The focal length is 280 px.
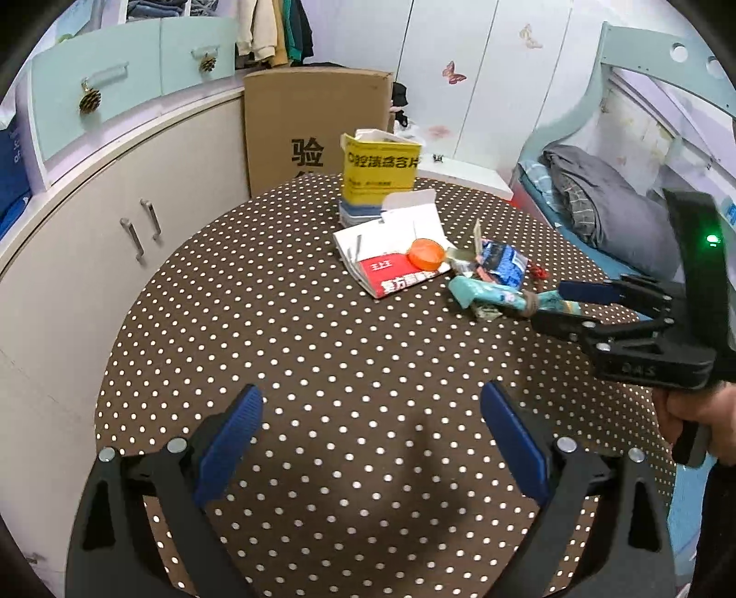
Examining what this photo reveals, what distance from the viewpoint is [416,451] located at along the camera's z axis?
0.14 meters

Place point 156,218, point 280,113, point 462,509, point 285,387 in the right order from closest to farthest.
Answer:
point 462,509 → point 285,387 → point 156,218 → point 280,113

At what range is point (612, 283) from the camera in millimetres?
169

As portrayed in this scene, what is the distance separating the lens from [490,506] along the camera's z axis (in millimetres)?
123

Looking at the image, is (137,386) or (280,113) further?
(280,113)

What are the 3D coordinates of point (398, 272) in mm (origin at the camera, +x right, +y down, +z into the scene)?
(22, -27, 219)

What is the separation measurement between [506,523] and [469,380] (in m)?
0.10

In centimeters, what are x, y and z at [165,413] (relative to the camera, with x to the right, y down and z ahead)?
(-12.7, 6.6, 13.2)

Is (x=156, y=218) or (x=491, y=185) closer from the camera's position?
(x=156, y=218)

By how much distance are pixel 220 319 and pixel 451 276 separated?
192mm

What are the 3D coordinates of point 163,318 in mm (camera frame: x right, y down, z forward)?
(-159, 9, 176)

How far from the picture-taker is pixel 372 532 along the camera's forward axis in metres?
0.11

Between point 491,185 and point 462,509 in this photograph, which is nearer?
point 462,509

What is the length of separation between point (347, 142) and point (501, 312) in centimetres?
19.0

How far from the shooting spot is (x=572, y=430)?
6.10 inches

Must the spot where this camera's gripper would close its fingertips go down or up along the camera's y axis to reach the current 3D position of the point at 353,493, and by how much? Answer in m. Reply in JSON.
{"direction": "down", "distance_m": 0.063}

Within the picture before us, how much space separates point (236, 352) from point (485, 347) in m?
0.17

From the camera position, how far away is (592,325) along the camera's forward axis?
0.13 metres

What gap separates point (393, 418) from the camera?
0.16 metres

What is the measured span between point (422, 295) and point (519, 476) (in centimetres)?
16.6

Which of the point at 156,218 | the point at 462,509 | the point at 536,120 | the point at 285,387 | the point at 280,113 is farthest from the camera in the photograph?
the point at 536,120

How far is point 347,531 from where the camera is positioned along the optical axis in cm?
11.0

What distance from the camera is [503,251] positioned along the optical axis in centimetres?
24.3

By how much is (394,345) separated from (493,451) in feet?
0.32

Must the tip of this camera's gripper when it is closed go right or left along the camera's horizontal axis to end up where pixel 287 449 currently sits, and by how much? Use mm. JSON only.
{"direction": "left", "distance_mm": 45}

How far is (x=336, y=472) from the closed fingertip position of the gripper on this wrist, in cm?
5.6

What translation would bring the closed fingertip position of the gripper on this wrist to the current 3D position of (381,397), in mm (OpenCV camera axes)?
(7, 19, 33)
